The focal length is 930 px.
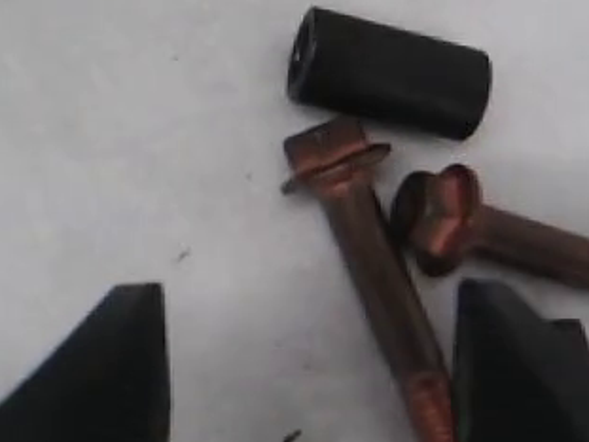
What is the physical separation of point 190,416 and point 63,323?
0.085ft

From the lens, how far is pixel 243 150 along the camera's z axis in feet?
0.551

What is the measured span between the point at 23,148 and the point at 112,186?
0.016 metres

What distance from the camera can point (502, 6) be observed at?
184 millimetres

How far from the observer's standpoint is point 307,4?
17.4cm

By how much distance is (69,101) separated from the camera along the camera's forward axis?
0.528 ft

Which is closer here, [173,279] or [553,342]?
[553,342]

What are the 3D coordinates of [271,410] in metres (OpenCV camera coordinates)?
(-0.004, 0.032, 0.165)

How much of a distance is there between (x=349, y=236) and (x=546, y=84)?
0.181ft

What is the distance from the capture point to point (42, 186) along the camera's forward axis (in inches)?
6.24

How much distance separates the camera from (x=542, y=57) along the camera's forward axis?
0.185 m

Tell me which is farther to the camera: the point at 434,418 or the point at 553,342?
the point at 434,418

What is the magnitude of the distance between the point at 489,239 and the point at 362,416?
3.8 cm

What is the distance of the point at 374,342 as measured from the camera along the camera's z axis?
171 millimetres

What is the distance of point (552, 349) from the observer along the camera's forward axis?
98 mm

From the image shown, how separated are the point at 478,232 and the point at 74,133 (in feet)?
0.238

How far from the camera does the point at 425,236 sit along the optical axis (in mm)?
163

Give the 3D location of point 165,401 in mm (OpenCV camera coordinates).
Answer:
(-16, 22, 119)

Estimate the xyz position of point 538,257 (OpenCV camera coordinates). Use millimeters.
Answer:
(44, 6, 172)
